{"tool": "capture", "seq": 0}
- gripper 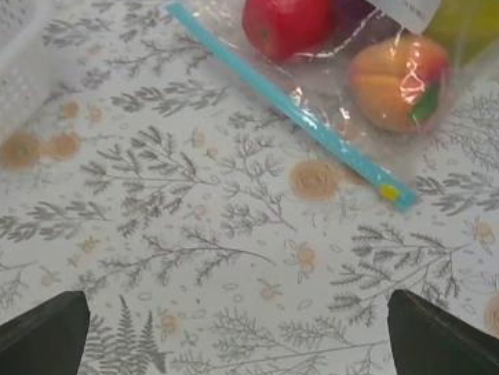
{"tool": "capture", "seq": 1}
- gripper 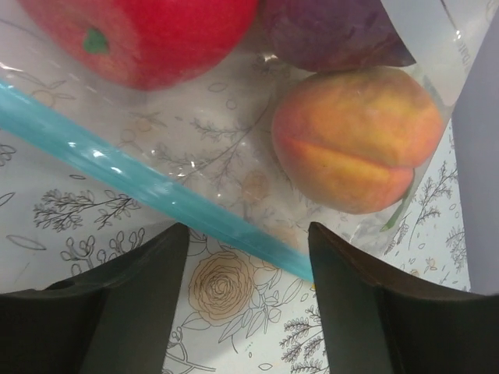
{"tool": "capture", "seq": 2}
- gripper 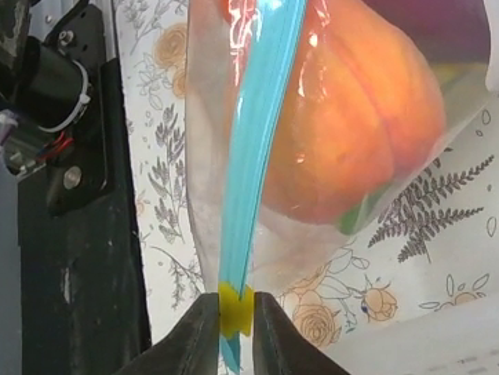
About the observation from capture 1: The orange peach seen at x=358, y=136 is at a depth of 4.9 inches.
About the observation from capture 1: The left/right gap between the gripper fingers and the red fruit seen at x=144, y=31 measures 1.1 inches left.
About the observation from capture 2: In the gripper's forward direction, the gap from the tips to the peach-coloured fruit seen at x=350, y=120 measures 1.7 inches.
